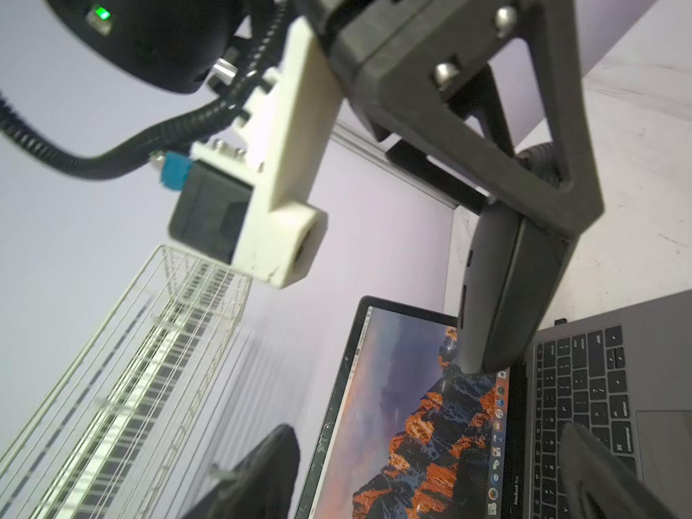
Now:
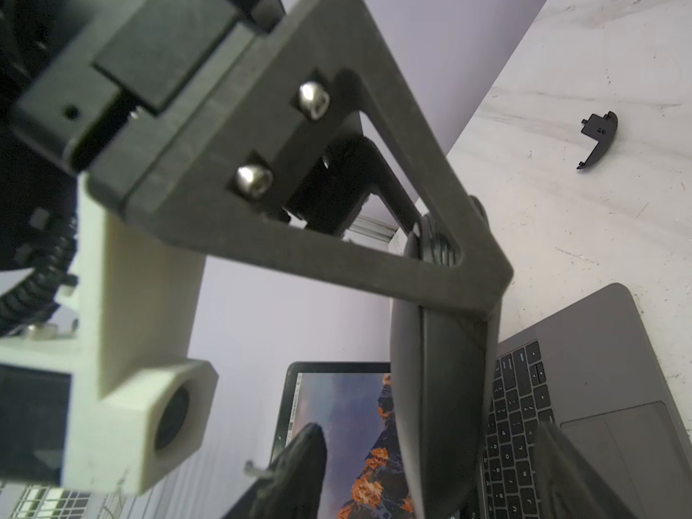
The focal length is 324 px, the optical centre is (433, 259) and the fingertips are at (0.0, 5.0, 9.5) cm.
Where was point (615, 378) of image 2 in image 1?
out of view
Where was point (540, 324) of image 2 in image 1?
[626, 309]
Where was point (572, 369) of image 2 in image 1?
[661, 360]
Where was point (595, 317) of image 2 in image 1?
out of view
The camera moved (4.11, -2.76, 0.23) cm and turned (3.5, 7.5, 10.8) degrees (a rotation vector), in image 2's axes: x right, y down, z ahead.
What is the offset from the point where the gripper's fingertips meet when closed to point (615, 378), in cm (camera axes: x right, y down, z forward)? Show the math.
In image 1: out of view, so can't triangulate
Depth by eye ~ 24.1 cm
Right of the camera ~ 13.6 cm
Down from the camera ~ 8.3 cm
From the fingertips = (right, down, depth) - fingertips = (13.6, 8.3, 24.1) - (0.0, 5.0, 9.5) = (13.6, 3.3, 14.6) cm
Between the fingers? no
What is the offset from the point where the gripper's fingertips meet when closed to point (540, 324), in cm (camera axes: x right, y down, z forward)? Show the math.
In image 1: (626, 309)
Lens distortion: small
Without the rotation = (626, 309) rotated by (-3.5, -7.5, -10.8) degrees = (581, 294)
Parallax in x = 581 - 540 = 41 px
Pixels from centre = 581 - 433 = 148 px
Depth = (focal length * move right - pixels from centre * move ahead) / parallax = (324 * 4.11 - 148 * 0.23) / 41 = (1331.64 - 34.04) / 41 = 1297.6 / 41 = 31.6 cm
Right of the camera ~ 10.4 cm
Down from the camera ~ 6.0 cm
From the fingertips = (right, down, depth) - fingertips = (10.4, 6.0, 31.6) - (0.0, 5.0, 9.5) = (10.4, 1.0, 22.1) cm
Between the fingers? no
